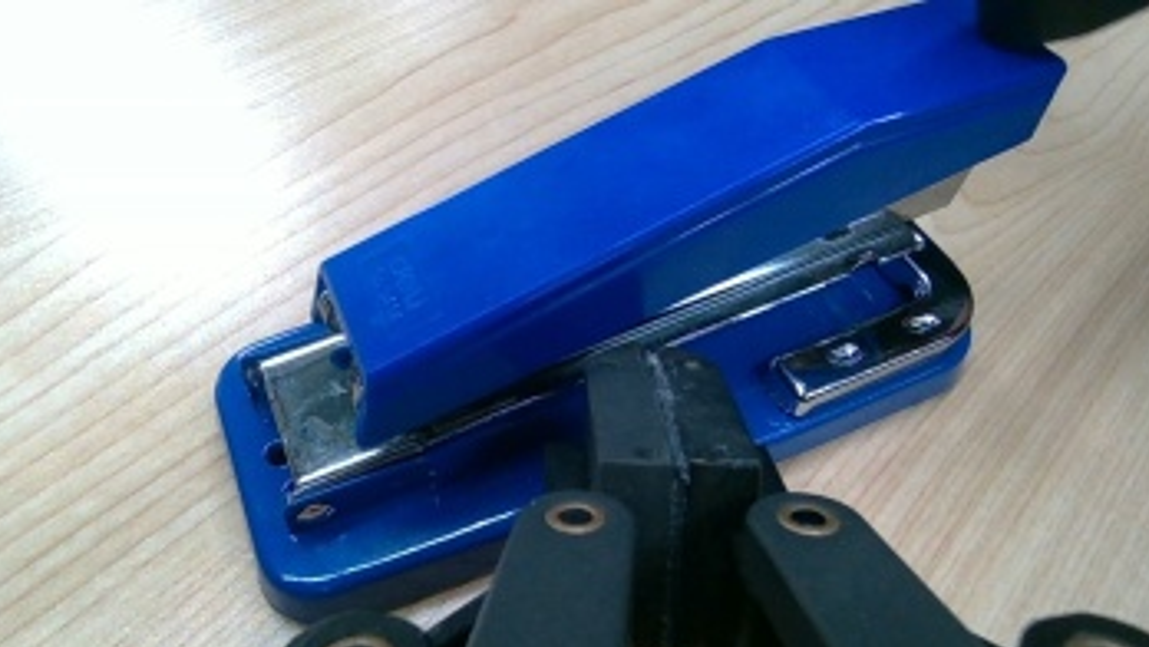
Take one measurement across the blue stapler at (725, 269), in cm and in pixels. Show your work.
Physical span ~ 12.2 cm
Endpoints: (239, 476), (1005, 151)
Span in pixels = sqrt((1005 - 239)**2 + (476 - 151)**2) = 832 px
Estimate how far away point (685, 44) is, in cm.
20.1
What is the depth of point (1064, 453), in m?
0.132
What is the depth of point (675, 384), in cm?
7.6
